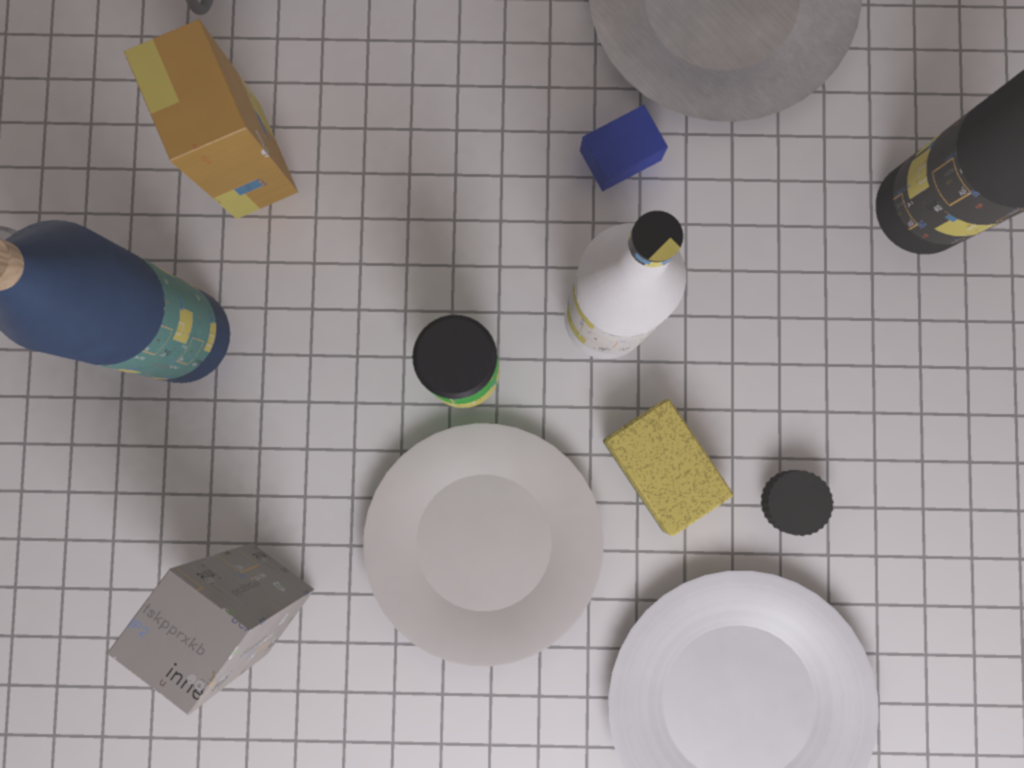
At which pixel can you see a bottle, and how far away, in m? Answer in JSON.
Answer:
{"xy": [626, 285], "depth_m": 0.596}

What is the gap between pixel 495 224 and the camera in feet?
2.74

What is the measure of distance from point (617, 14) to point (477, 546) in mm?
501

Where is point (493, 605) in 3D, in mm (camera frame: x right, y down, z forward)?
(-16, 195, 803)

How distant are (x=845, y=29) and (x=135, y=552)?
79.7cm

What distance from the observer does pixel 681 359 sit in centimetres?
82.5

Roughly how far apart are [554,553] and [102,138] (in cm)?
56.3

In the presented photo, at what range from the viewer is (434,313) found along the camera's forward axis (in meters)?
0.83

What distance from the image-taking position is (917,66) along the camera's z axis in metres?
0.85

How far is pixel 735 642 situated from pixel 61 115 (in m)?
0.78

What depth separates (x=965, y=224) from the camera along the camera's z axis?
732mm

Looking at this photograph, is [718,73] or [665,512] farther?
[718,73]

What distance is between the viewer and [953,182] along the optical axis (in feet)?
2.28

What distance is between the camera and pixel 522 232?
83.5 cm

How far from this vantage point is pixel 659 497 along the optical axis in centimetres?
77.4

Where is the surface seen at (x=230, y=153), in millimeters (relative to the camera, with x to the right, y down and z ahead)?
(-217, -178, 705)

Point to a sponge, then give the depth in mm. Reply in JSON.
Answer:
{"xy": [668, 467], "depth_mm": 776}
